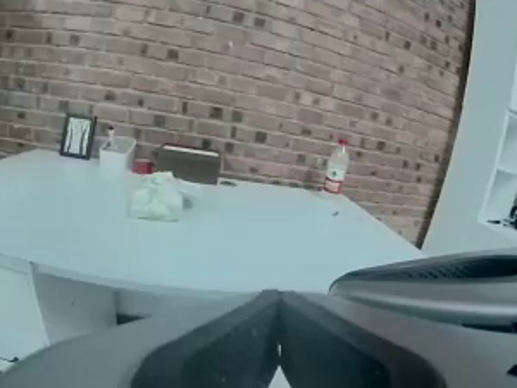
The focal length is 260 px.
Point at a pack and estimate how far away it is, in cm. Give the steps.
Pixel: (152, 199)
Edges: (131, 196), (183, 196)
Size in the image = 183 - 131 = 52 px
Actual size ≈ 10.6 cm
Depth = focal length * actual size / size in the image = 260 * 10.6 / 52 = 53.0 cm
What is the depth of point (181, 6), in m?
0.790
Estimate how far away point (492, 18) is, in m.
0.938
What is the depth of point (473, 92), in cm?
105.0
